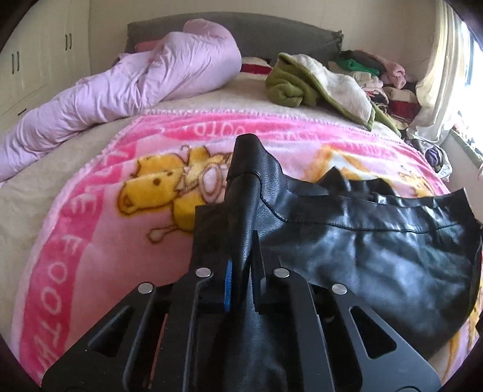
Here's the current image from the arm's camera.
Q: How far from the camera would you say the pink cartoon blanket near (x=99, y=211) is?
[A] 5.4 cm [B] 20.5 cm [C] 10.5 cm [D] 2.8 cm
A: B
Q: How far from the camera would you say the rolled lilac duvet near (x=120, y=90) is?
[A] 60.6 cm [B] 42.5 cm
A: B
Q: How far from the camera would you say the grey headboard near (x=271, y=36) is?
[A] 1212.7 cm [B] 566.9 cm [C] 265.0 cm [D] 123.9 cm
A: D
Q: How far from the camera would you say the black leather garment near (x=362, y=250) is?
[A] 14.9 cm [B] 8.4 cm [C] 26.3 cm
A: A
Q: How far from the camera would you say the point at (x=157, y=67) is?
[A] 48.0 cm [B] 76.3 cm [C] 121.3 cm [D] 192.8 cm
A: A
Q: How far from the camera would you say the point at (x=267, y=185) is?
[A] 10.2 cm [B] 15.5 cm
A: B
